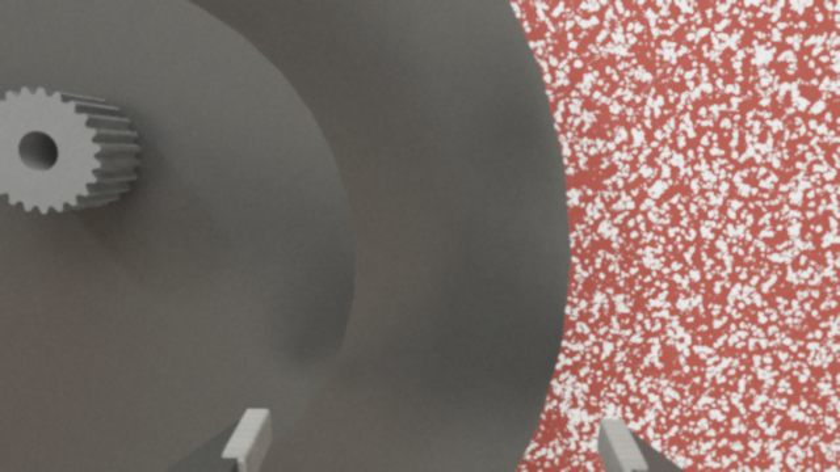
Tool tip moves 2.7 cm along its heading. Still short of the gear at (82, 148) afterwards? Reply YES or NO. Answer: NO
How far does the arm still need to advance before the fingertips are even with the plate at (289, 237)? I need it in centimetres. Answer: 2.9 cm
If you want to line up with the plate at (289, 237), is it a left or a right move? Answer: left
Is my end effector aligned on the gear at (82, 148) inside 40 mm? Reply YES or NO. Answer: NO
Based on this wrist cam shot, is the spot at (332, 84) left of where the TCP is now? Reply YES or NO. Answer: YES
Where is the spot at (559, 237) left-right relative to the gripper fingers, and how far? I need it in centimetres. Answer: 3.0 cm right
